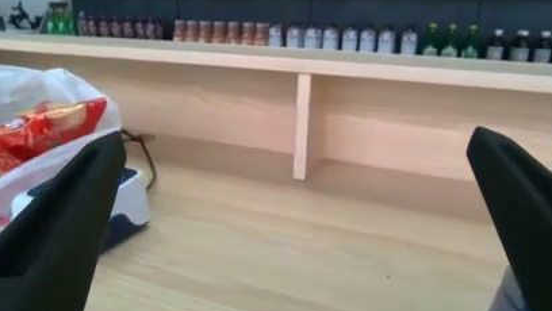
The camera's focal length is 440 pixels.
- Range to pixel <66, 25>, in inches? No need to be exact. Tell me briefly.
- Pixel <66, 25> is at a depth of 84 inches.
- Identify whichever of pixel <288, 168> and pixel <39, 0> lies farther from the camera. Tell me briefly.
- Comparing pixel <288, 168> with pixel <39, 0>, the object at greater depth is pixel <39, 0>.
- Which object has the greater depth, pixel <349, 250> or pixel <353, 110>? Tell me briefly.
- Of pixel <349, 250> and pixel <353, 110>, the one farther from the camera is pixel <353, 110>.
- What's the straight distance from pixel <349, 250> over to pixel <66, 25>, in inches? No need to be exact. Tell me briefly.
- The actual distance between pixel <349, 250> and pixel <66, 25> is close to 85 inches.
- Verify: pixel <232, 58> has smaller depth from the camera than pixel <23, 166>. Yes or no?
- No.
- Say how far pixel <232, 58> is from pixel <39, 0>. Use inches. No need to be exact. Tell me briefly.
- The distance from pixel <232, 58> to pixel <39, 0> is 94 inches.
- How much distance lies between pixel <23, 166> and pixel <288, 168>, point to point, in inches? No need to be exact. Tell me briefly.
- The real-world distance between pixel <23, 166> and pixel <288, 168> is approximately 13 inches.
